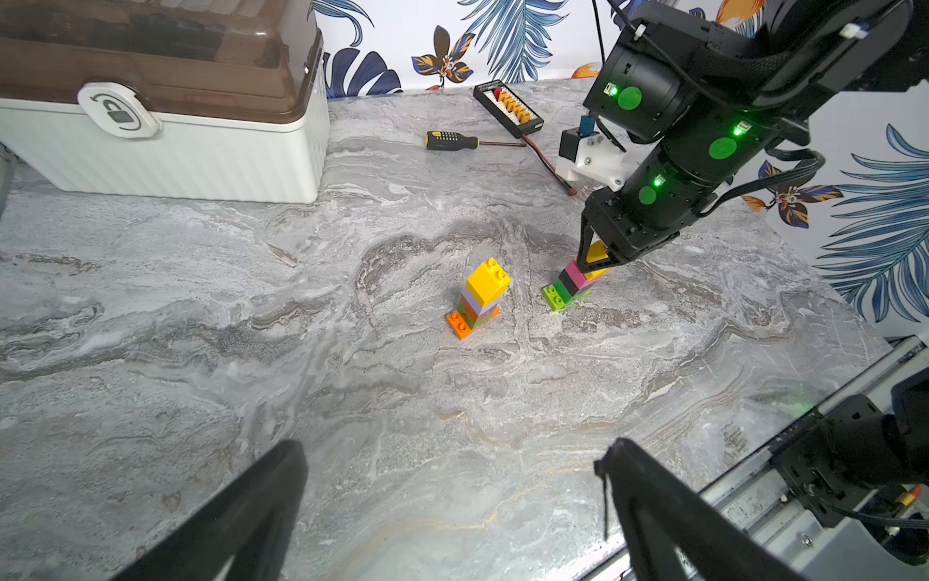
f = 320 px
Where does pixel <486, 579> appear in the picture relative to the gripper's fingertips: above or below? Below.
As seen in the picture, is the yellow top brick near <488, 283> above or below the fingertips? Above.
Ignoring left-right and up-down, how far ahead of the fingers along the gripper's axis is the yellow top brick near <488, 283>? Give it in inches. Approximately 9.2 in.
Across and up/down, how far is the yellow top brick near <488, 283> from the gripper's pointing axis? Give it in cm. Right by 3.2 cm, then down by 7.1 cm.
